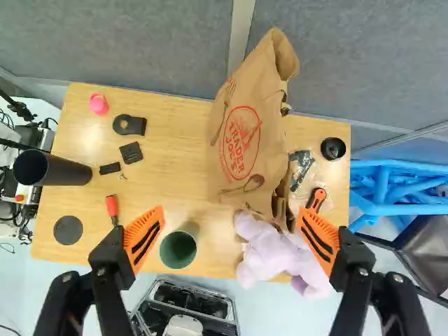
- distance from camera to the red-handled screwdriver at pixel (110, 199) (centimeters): 52.9
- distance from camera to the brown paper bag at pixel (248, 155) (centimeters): 39.4
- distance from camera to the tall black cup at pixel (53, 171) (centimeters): 40.6
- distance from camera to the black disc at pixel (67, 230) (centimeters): 53.2
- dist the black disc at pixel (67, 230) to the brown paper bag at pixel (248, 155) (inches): 24.8
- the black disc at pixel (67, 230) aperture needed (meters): 0.095
